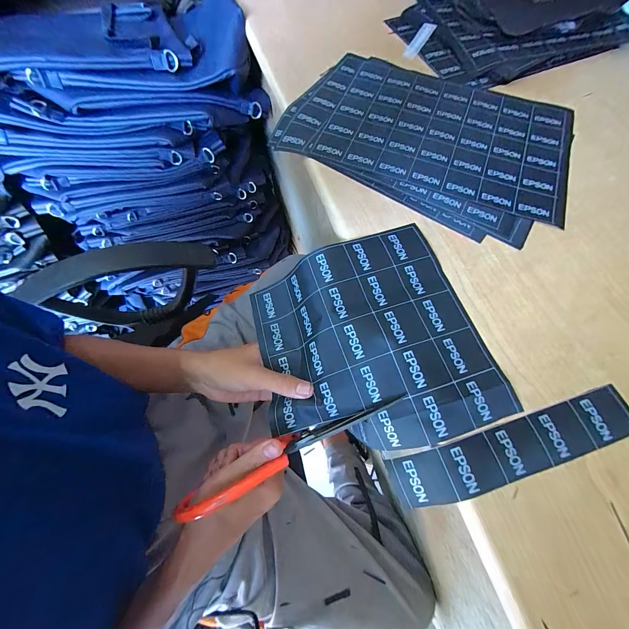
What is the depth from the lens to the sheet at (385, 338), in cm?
27.8
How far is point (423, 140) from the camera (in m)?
0.358
